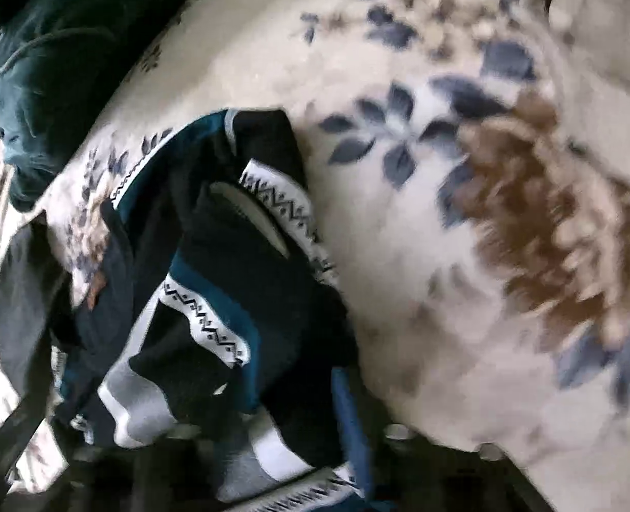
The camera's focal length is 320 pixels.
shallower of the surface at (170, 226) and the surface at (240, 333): the surface at (240, 333)
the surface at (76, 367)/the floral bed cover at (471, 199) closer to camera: the floral bed cover at (471, 199)
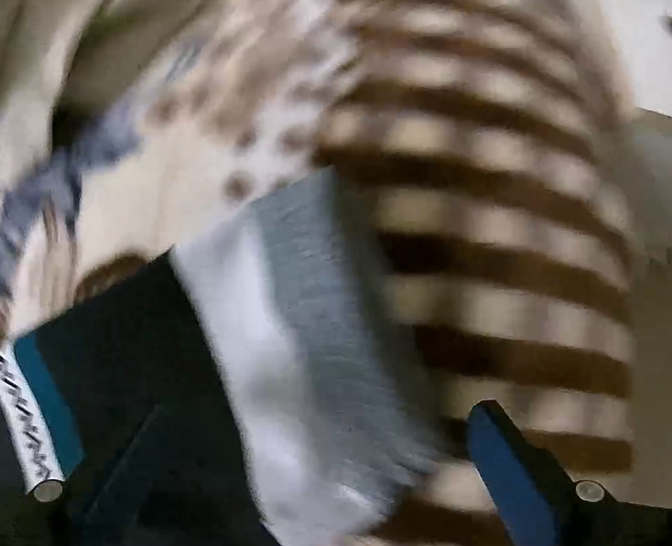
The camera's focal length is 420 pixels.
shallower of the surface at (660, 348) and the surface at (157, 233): the surface at (157, 233)
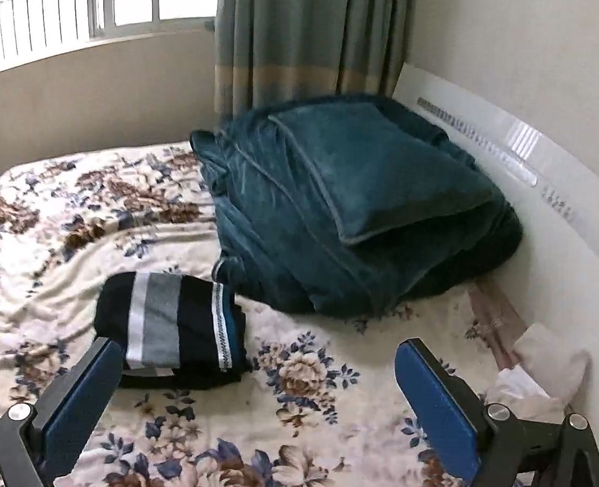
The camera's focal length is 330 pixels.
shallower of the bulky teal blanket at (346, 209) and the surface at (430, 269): the bulky teal blanket at (346, 209)
